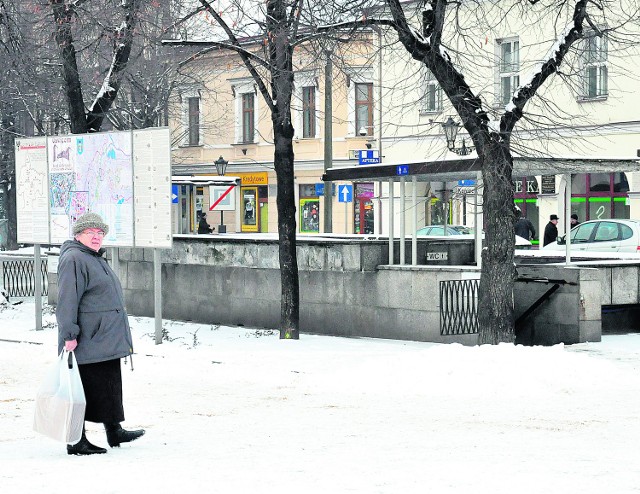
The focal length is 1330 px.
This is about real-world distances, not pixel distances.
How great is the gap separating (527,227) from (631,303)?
14767mm

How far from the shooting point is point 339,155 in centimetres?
5050

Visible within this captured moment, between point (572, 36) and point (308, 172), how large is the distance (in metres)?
38.3

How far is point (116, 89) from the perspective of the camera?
20547 mm

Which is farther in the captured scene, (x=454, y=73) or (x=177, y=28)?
(x=177, y=28)

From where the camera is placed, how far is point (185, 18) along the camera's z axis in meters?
17.5

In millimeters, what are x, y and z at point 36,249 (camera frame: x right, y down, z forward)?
(-4359, 38, 20422)

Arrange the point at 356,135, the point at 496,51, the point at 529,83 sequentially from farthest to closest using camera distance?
1. the point at 356,135
2. the point at 496,51
3. the point at 529,83

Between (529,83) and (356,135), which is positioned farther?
(356,135)

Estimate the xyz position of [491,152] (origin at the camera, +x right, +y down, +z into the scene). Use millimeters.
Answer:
(1957, -1078, 15156)

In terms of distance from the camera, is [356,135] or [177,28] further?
[356,135]

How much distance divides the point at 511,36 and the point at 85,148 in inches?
764

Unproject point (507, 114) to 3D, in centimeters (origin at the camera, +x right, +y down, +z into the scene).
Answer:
(213, -151, 1511)

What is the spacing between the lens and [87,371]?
901 cm

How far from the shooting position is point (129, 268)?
2277 centimetres

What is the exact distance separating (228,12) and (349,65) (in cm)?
180

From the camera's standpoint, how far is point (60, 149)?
1927 centimetres

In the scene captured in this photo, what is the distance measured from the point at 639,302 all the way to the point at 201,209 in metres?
38.4

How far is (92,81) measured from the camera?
109ft

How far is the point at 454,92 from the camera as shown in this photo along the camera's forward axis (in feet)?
49.4

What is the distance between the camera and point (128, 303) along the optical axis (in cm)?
2277

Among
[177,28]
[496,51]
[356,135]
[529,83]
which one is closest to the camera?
[529,83]

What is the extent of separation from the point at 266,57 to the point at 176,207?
31615mm
